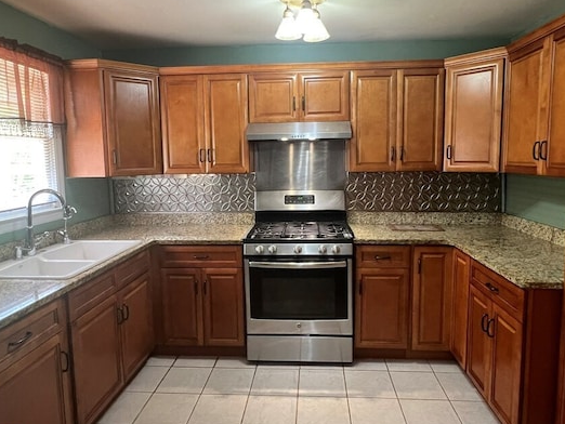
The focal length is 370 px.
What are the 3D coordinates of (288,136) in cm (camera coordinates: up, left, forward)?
(58, -5, 281)

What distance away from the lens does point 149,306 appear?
2.74 m

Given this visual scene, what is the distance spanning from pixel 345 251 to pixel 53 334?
5.79 ft

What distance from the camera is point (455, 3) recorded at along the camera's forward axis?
7.30ft

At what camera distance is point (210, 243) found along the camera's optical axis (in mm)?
2724

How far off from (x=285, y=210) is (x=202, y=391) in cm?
151

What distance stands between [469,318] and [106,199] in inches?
119

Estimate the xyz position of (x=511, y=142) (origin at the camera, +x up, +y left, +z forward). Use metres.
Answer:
(0.47, -1.53, 2.40)

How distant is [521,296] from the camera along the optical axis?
1.75 metres

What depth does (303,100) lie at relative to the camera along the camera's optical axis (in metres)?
2.89

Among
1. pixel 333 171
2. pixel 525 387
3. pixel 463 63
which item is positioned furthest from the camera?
pixel 333 171

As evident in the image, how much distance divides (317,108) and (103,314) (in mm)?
2056

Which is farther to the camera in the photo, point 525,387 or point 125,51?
point 125,51

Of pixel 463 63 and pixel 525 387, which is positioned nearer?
pixel 525 387

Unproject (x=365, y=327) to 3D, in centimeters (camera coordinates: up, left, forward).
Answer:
(-84, -61, 272)

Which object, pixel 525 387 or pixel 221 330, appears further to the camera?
pixel 221 330

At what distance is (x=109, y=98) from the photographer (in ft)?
8.84

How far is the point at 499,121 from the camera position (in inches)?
97.8

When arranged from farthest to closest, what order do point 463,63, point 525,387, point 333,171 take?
point 333,171
point 463,63
point 525,387

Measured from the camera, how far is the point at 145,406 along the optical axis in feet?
7.59

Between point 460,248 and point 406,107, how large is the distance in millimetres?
1150

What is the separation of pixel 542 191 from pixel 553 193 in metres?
0.13

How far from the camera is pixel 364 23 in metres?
2.56
